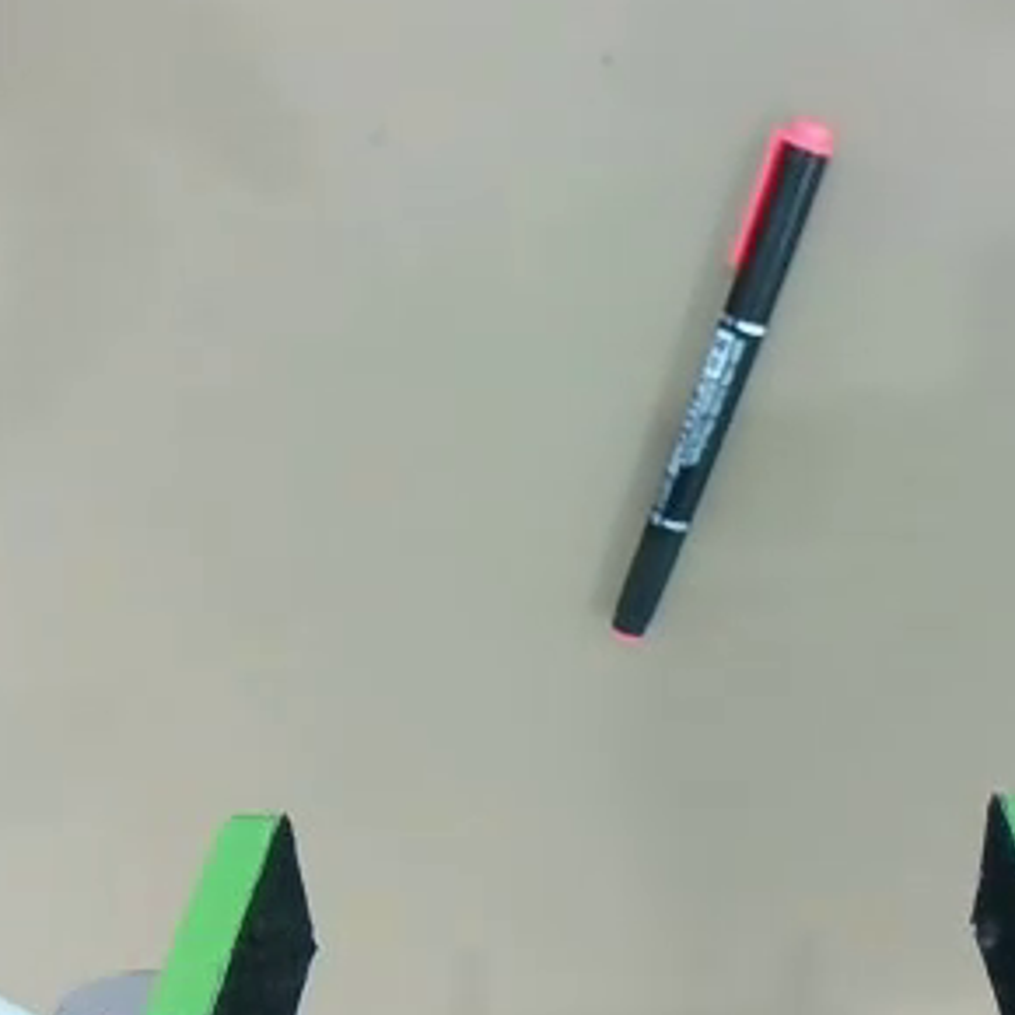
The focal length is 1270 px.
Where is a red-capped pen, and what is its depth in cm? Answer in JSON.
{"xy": [799, 155], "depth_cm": 27.6}
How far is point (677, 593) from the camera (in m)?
0.324
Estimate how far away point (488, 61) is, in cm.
28.6
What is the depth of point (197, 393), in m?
0.321
